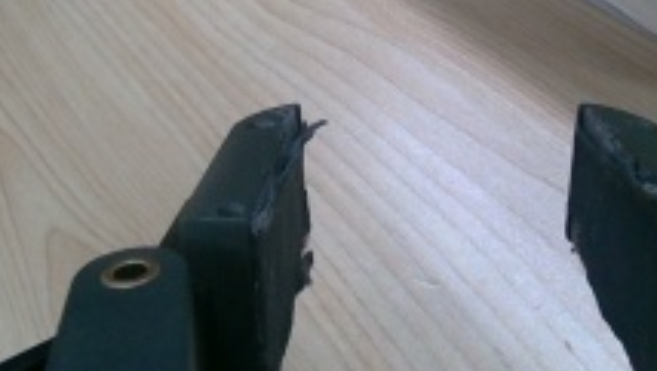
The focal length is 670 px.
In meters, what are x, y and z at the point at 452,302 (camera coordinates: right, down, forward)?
(0.034, 0.031, 0.182)

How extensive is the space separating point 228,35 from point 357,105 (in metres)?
0.065

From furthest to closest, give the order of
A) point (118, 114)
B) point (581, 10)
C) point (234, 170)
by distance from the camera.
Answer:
point (118, 114)
point (581, 10)
point (234, 170)

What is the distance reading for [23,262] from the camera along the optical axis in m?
0.231

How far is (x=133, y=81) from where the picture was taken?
0.256 m

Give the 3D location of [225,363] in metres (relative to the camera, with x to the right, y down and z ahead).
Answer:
(-0.011, 0.020, 0.078)

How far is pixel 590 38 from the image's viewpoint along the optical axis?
0.206m

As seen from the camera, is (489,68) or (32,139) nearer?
(489,68)

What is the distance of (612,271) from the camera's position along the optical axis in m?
0.087

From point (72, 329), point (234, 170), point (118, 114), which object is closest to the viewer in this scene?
point (72, 329)

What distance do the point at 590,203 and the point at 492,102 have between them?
0.389ft

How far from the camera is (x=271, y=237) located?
0.079 m

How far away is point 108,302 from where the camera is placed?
68 mm

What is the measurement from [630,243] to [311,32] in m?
0.178

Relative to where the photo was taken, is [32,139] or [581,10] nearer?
[581,10]

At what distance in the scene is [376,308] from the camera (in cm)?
18.8

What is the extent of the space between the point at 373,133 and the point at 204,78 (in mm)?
71

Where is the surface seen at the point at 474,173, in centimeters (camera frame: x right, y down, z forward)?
(4.4, -0.4, 19.8)

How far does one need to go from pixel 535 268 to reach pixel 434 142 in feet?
0.165

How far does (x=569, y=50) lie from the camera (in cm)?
20.7

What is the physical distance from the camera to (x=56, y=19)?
0.286m

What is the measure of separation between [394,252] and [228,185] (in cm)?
11.9

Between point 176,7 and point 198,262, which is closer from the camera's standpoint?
point 198,262
